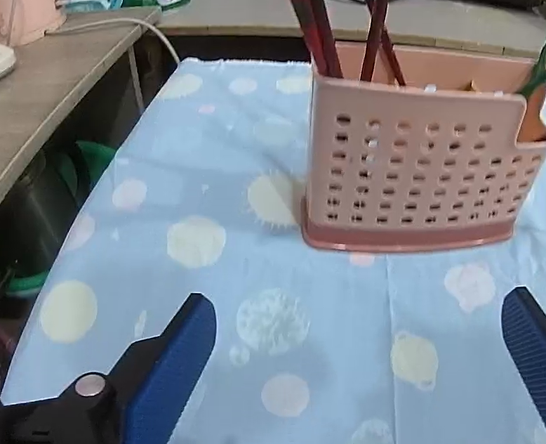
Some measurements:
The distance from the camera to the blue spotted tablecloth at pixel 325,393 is 0.262 metres.
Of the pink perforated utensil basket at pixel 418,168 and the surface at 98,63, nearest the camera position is the pink perforated utensil basket at pixel 418,168.
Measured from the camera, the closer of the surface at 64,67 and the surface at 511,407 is the surface at 511,407.
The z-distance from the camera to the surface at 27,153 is 0.386 metres.
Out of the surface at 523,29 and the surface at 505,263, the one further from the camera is the surface at 523,29.
